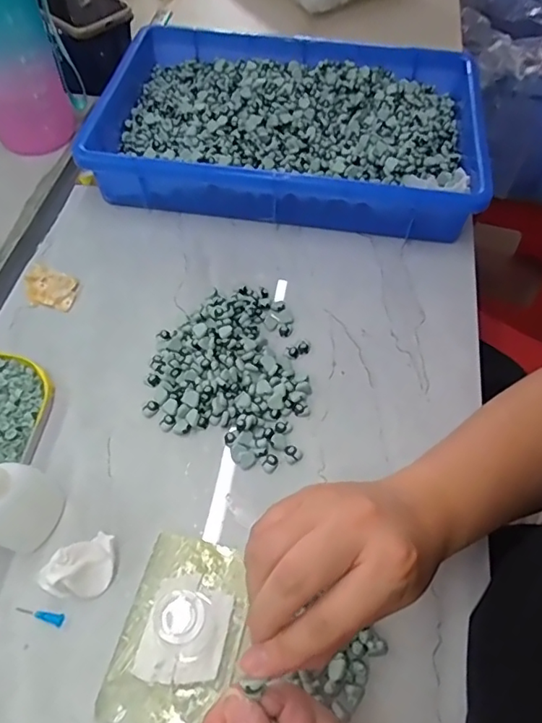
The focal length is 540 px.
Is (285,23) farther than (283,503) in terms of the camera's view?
Yes

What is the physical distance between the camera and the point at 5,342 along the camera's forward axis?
43.7 cm

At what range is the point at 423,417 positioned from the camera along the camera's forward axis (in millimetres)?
404

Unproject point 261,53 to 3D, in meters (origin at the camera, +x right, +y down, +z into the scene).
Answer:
(-0.011, -0.342, 0.601)

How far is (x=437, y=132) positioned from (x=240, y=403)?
35.0 cm

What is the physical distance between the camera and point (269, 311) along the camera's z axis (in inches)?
17.94

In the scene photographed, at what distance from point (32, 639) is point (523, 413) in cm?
32.5

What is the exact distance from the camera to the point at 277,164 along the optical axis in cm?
51.4

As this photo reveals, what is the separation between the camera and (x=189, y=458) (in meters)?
0.384

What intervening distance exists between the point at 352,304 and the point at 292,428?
0.131m

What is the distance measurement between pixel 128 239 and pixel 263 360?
7.54 inches

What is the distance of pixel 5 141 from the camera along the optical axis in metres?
0.559

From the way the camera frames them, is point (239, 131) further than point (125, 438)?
Yes

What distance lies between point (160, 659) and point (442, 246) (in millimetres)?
408

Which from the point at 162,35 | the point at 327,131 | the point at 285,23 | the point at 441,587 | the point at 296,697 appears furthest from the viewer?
the point at 285,23

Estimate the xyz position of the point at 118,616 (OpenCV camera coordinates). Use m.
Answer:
(-0.092, 0.154, 0.326)

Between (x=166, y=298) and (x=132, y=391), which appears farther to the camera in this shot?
(x=166, y=298)

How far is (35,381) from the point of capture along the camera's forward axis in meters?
0.408

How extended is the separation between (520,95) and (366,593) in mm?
846

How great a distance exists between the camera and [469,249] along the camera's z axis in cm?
50.4

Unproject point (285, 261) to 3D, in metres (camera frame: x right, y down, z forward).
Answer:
(0.013, -0.091, 0.490)

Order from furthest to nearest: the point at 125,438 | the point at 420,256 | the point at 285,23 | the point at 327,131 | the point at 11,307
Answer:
1. the point at 285,23
2. the point at 327,131
3. the point at 420,256
4. the point at 11,307
5. the point at 125,438

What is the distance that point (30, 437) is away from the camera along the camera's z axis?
0.381 metres
